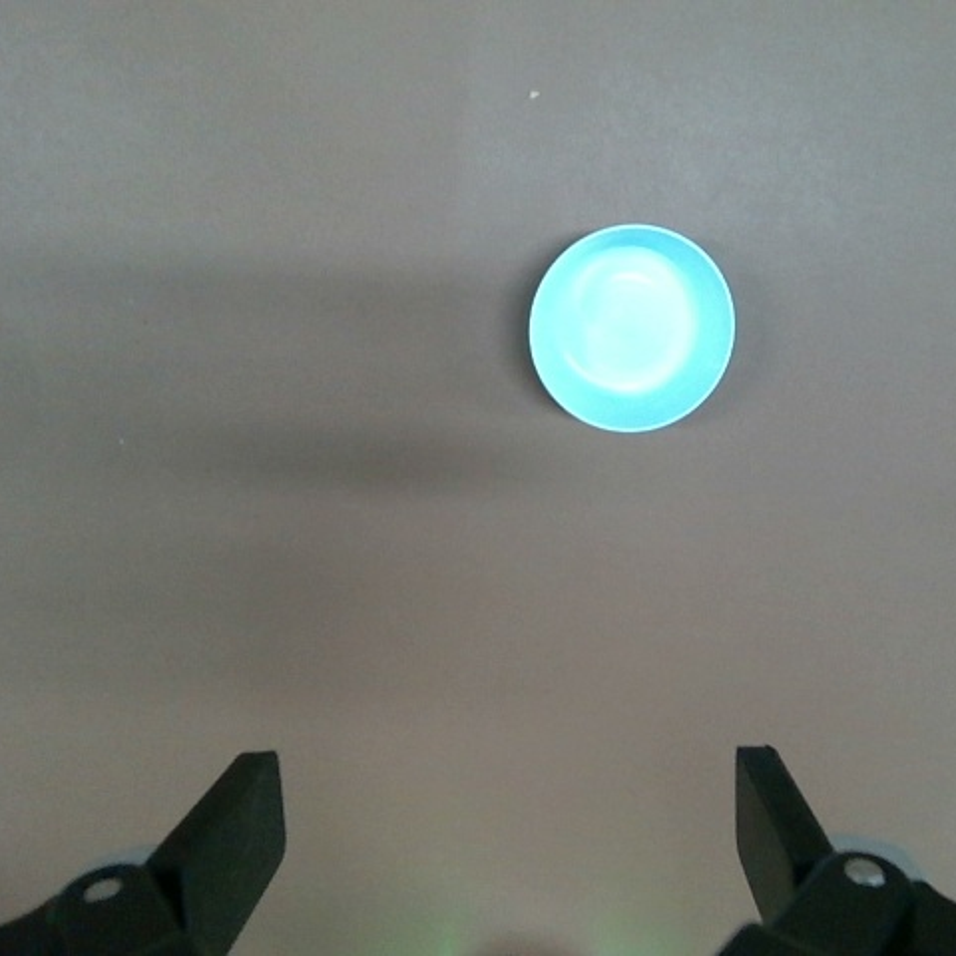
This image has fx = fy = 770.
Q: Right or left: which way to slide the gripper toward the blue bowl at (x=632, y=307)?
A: Right, no doubt.
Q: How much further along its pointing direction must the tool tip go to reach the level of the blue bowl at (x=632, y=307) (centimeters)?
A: About 32.5 centimeters, forward only.
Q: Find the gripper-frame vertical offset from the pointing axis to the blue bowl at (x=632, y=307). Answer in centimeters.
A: Go 12.9 centimeters up.
